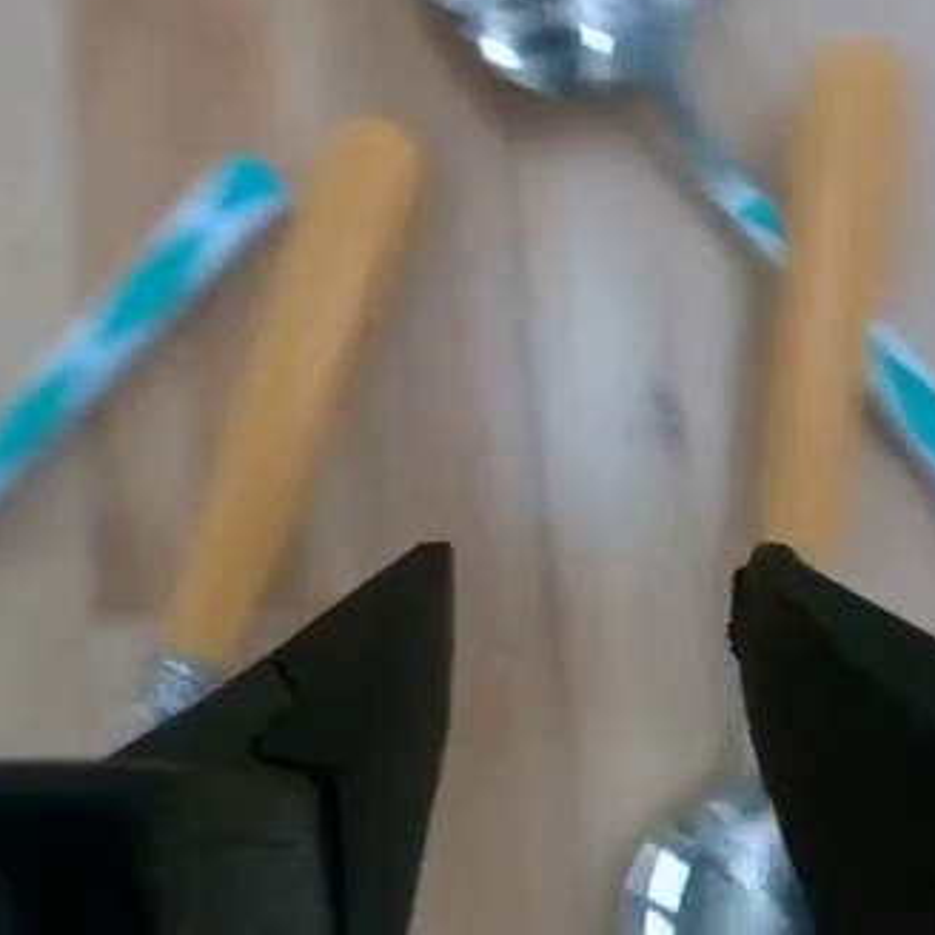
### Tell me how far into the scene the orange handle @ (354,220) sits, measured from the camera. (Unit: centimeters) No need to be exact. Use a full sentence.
From the viewpoint of this photo, the orange handle @ (354,220) is 16 cm away.

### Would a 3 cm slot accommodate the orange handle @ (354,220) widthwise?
Yes

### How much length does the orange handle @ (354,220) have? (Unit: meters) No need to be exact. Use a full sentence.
At full length, the orange handle @ (354,220) measures close to 0.10 m.

